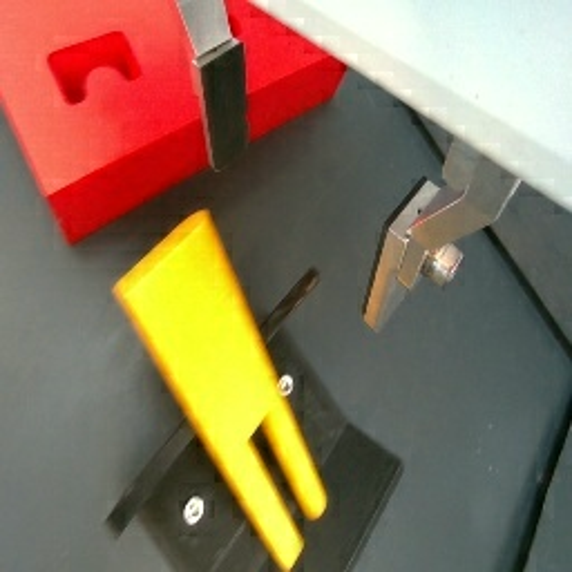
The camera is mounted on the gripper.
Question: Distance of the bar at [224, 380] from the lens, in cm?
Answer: 14.5 centimeters.

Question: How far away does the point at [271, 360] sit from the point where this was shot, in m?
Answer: 0.228 meters.

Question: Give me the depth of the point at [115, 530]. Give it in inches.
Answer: 5.0 inches.

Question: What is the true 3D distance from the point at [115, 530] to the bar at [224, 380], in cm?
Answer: 5.6 centimeters.

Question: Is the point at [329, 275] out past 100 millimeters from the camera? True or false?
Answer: True.

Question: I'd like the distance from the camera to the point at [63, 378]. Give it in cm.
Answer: 19.5 centimeters.

